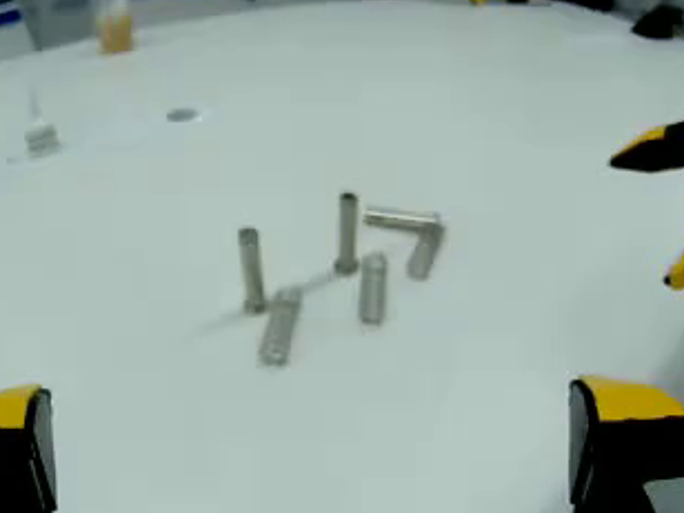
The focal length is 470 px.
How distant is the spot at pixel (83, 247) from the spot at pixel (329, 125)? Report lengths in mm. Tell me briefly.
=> Estimated: 298mm.
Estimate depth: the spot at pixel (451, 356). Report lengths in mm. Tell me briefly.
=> Estimated at 269mm.
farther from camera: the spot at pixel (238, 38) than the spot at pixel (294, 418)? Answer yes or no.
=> Yes.
